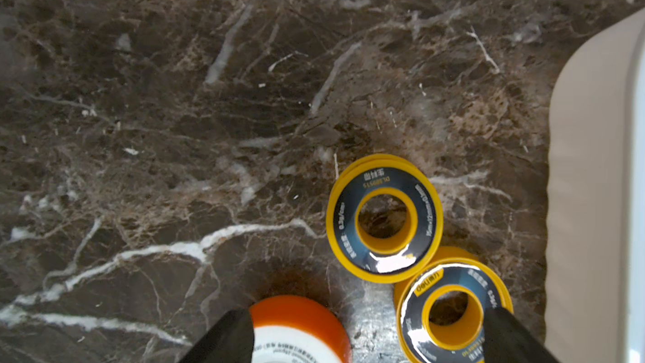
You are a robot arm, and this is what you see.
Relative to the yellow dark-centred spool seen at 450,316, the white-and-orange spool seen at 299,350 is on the left in the image.
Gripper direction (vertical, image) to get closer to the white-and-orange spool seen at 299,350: down.
